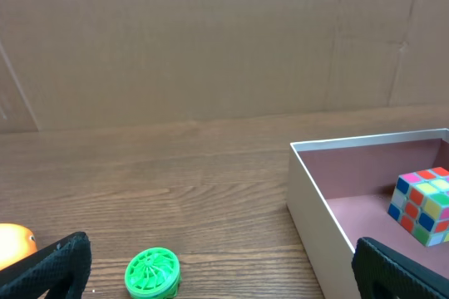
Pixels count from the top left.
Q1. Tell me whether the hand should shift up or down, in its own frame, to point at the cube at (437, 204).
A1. down

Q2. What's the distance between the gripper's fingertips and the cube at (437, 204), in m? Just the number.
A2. 0.263

